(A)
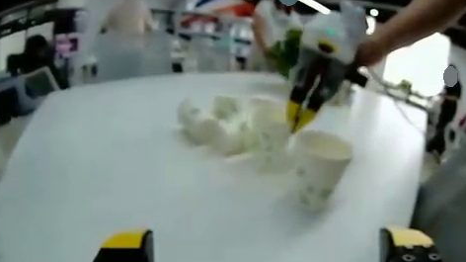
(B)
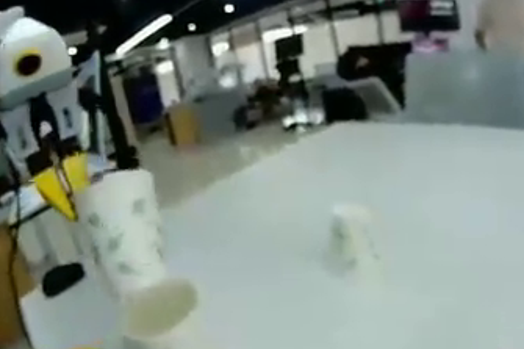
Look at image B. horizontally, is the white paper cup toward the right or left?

right

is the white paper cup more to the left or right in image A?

right

